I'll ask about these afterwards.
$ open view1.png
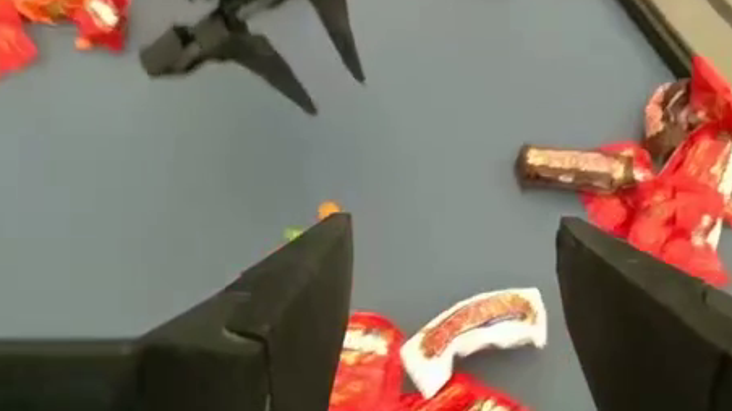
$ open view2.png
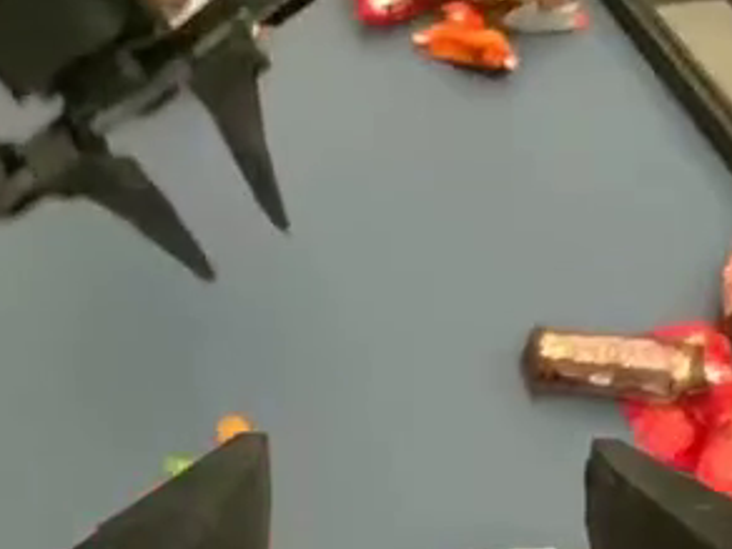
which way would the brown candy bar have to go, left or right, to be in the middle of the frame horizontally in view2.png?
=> left
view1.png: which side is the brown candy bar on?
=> right
